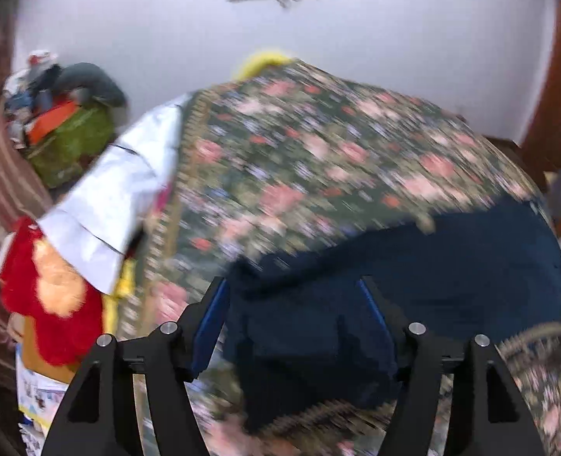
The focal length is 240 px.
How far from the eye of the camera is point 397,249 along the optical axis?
0.20 metres

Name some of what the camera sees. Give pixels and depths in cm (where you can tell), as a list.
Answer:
- floral bedspread [330,145]: 41.5 cm
- white cloth [110,195]: 37.7 cm
- green bag [71,137]
- navy garment [466,280]: 16.8 cm

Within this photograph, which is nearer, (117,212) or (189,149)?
(117,212)

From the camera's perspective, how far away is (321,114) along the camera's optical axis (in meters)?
0.44

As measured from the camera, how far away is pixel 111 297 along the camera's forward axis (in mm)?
271

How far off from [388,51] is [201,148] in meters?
1.17

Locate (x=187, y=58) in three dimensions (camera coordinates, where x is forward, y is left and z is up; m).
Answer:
(0.927, 0.496, 0.866)

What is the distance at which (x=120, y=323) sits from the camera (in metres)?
0.22

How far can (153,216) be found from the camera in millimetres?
367

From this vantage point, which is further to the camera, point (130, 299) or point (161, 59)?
point (161, 59)

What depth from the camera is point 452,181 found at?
10.47 inches

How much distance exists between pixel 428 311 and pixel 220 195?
0.31 metres

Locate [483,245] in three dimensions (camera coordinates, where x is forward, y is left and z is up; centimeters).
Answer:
(18.2, -21.2, -2.1)

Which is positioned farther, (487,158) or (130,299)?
(487,158)

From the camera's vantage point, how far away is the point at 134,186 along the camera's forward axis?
1.309 ft

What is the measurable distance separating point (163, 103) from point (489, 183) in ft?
4.72

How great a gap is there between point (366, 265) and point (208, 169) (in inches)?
12.19

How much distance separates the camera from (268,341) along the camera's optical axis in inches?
7.14
